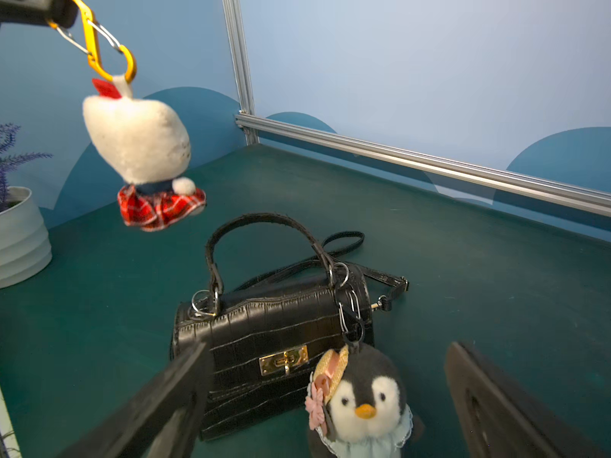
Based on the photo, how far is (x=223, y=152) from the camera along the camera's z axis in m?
0.898

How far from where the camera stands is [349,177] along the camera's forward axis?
2.452 ft

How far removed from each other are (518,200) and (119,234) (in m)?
0.854

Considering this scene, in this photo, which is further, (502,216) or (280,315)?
(502,216)

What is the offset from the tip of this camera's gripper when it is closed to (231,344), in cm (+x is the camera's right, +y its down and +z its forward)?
(-7.0, 4.6, 13.4)

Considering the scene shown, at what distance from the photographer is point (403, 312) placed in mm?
380

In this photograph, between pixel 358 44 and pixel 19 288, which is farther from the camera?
pixel 358 44

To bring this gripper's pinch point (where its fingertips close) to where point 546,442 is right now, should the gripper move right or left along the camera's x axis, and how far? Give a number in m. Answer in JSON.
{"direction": "right", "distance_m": 0.047}

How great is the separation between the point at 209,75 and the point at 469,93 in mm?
705

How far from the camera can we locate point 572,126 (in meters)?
0.419

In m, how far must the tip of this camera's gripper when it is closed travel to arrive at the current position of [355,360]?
0.129

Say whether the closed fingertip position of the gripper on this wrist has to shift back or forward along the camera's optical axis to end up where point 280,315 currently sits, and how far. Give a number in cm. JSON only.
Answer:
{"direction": "forward", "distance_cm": 13.8}

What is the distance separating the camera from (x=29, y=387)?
33.1 cm

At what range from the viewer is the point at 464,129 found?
0.532m

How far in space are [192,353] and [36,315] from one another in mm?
485

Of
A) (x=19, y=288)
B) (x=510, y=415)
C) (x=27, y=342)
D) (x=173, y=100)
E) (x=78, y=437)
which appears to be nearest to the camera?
(x=510, y=415)

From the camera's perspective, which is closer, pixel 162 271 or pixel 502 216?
pixel 162 271

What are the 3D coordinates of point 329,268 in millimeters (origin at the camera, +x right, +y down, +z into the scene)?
(24, 34, 244)

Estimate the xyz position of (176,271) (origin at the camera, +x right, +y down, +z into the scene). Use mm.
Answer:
(-225, 68, 472)

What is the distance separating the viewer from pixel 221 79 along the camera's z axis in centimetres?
81.1

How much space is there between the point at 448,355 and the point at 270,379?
19.5 cm

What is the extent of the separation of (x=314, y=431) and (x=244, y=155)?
0.809 metres

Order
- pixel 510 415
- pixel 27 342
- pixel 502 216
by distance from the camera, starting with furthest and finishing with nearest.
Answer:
pixel 502 216 > pixel 27 342 > pixel 510 415

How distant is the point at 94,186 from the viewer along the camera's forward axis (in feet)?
2.148

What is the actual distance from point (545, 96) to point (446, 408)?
0.515 meters

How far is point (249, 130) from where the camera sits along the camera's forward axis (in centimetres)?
93.6

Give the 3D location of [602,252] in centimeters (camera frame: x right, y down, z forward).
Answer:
(55.8, 4.2, 44.7)
